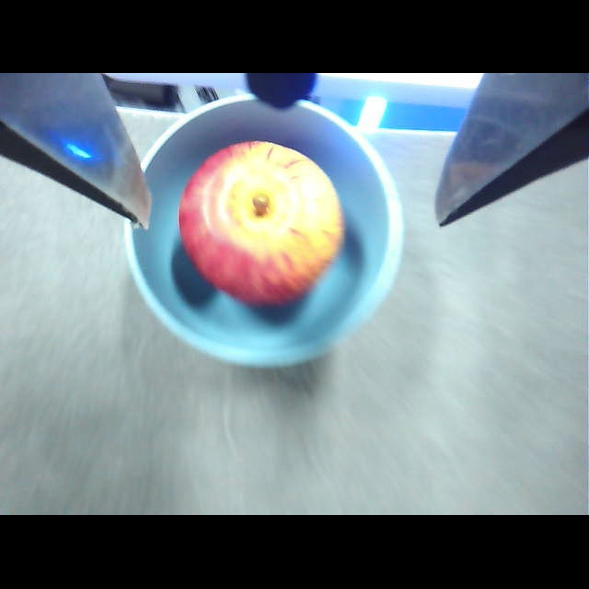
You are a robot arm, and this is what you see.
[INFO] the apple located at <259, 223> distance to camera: 18.0 centimeters.
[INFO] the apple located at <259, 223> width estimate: 7.3 centimeters.
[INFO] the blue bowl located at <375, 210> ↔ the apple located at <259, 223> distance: 6.0 centimeters.
